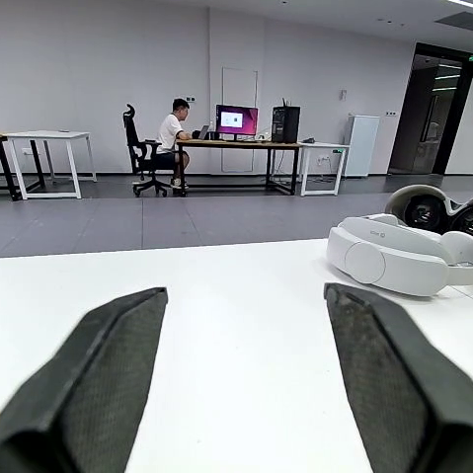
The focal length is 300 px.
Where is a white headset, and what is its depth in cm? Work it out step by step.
Pixel: (385, 255)
Opposite edges: (402, 293), (418, 229)
Span in the image = √((418 - 402)² + (293 - 229)²) = 66 px
True span ≈ 8.0 cm
Depth = focal length × true span / span in the image = 300 × 8.0 / 66 = 36.4 cm
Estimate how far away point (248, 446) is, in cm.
18.1
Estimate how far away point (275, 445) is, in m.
0.183
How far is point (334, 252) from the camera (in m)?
0.389
